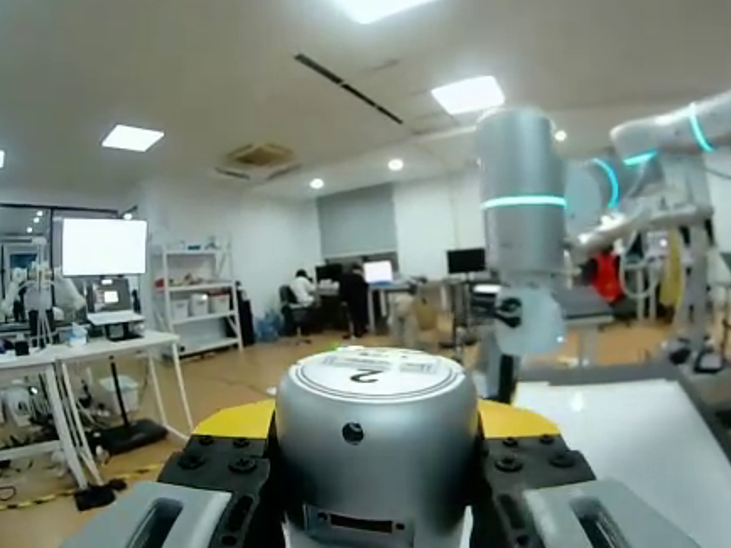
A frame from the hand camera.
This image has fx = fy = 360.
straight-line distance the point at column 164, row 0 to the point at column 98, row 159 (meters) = 2.86
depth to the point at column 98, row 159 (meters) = 3.32
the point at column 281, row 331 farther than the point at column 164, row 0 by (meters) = 4.45
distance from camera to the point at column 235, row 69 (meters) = 2.32
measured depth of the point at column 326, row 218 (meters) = 6.32
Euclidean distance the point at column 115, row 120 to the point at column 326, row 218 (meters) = 4.13
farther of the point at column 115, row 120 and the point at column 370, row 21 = point at column 115, row 120
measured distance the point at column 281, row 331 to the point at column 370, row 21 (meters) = 4.91
